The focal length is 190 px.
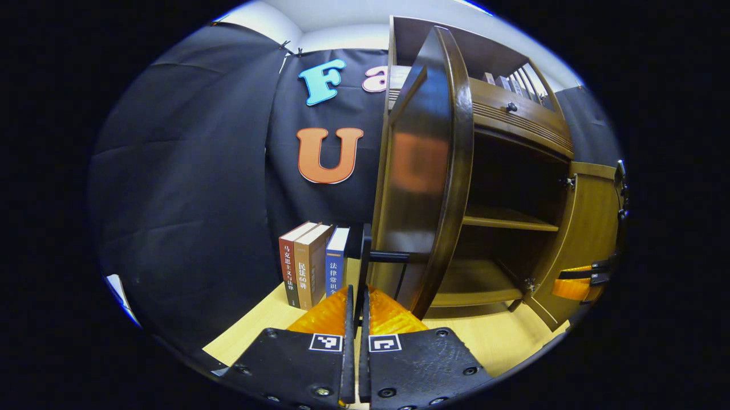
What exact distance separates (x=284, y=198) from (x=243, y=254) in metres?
0.396

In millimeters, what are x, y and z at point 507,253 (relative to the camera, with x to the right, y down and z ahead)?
(640, 235, 598)

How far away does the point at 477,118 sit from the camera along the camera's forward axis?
11.20 inches

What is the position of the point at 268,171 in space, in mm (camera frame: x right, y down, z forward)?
(-492, -213, 838)

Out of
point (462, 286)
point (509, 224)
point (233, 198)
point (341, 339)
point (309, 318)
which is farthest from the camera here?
point (233, 198)

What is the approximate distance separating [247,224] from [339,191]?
48.1cm

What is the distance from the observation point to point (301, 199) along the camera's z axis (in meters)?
0.897

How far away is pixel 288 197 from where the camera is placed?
89.5cm

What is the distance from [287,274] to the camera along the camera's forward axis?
42.9 centimetres

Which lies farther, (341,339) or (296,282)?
(296,282)

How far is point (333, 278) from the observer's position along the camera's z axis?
41.4 centimetres

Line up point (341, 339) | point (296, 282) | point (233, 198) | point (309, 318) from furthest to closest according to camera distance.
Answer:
point (233, 198), point (296, 282), point (309, 318), point (341, 339)

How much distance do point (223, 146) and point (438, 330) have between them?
0.818 m

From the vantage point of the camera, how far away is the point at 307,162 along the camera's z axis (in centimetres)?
84.8

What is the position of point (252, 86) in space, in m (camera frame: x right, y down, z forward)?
(-0.505, -0.624, 0.527)

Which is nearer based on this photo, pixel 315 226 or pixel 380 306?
pixel 380 306

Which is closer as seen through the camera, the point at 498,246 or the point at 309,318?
the point at 309,318

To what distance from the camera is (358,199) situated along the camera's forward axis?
896 mm

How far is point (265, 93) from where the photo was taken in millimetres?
617

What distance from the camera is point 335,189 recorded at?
0.886 meters

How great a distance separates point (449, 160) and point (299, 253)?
1.292ft

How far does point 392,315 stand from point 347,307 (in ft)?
0.092

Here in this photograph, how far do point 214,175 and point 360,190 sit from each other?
2.191ft
